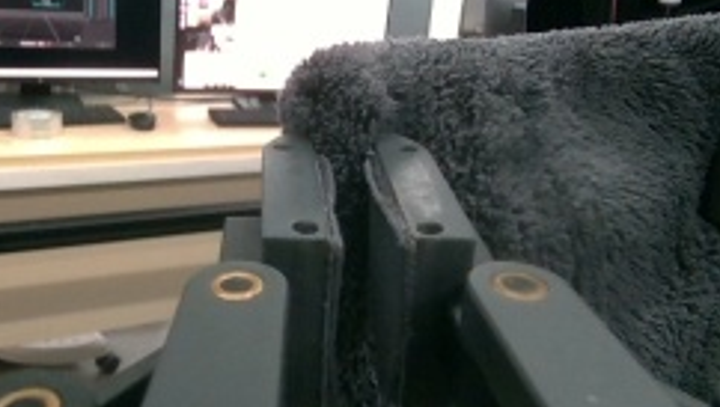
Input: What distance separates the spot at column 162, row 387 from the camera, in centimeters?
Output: around 5.7 centimeters
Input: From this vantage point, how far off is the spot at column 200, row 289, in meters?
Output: around 0.071 meters
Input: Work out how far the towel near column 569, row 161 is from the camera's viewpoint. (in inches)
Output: around 6.3 inches
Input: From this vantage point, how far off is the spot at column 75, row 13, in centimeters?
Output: around 147.0 centimeters
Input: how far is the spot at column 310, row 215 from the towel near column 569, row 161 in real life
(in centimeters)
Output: around 9.3 centimeters
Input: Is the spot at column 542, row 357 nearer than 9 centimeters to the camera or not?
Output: yes
